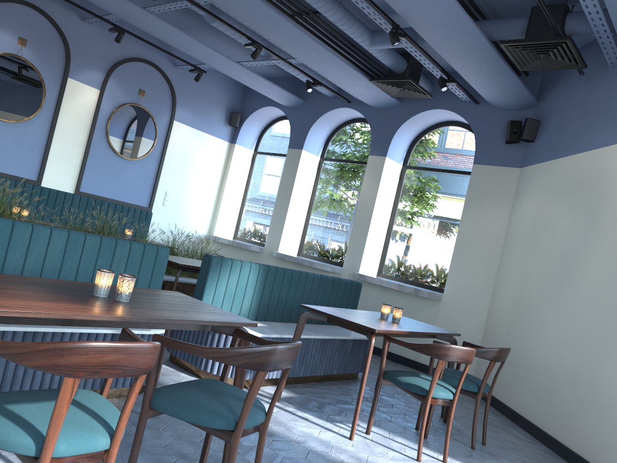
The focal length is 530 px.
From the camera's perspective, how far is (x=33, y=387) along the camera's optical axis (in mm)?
2877

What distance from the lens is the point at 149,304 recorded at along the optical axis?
252 cm

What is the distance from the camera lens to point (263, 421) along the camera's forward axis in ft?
7.55

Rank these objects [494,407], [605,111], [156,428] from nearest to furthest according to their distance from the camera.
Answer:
[156,428] < [605,111] < [494,407]

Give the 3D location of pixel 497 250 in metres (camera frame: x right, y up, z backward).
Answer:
(2.24, -0.23, -6.35)

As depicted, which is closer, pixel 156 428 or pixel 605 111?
pixel 156 428

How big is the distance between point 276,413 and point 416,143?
16.9ft

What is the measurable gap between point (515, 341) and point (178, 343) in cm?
439

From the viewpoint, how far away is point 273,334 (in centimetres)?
426

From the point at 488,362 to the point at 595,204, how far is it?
218 centimetres

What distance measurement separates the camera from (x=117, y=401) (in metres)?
3.27

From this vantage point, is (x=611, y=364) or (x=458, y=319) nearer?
(x=611, y=364)

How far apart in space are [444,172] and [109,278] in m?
5.87

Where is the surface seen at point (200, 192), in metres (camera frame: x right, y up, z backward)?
(-1.89, 0.68, -9.32)

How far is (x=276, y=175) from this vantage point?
9.53 m

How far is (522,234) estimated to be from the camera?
5.91 metres

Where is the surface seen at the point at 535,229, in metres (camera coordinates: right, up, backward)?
(2.40, 0.02, -5.66)

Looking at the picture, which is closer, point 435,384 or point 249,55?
point 435,384

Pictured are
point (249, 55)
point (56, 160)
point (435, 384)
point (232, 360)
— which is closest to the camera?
point (232, 360)

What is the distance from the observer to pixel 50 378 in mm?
2960

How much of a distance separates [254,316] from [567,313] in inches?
110

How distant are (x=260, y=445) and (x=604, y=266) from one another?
3444 mm

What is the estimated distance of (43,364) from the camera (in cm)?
151
